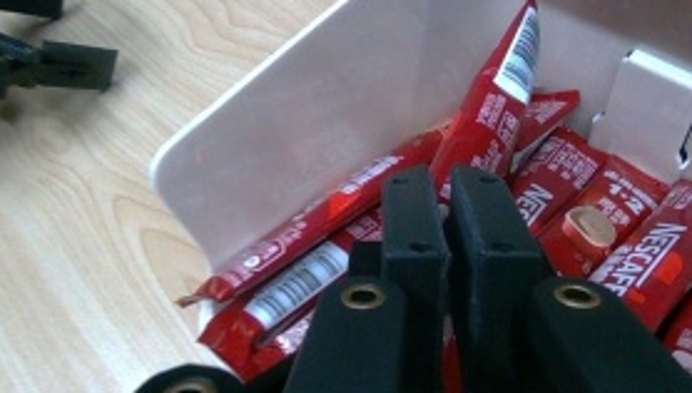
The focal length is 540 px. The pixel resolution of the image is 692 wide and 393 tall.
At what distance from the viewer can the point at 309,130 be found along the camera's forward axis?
0.16 metres

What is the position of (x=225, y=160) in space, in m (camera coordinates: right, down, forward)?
(-0.031, -0.010, 0.144)

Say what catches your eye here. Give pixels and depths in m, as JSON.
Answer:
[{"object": "white box", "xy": [294, 103], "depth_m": 0.150}]

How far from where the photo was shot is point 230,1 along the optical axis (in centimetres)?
34.7

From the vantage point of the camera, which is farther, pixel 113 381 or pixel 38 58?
pixel 38 58

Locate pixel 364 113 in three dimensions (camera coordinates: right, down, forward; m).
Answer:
(0.006, -0.027, 0.172)

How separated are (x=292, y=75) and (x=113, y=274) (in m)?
0.16

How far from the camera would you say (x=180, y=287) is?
244 mm

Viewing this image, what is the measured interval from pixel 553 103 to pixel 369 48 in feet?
0.26

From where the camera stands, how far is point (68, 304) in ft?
0.83

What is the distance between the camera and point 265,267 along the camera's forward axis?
0.509 ft

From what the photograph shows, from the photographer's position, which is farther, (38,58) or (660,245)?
(38,58)

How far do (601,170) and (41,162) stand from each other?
28.1cm

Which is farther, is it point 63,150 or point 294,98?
point 63,150

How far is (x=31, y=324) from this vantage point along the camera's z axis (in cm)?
25.0

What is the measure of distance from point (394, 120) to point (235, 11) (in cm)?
19.8

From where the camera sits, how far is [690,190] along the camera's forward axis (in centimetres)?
16.6

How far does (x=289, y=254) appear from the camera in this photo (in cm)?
15.9
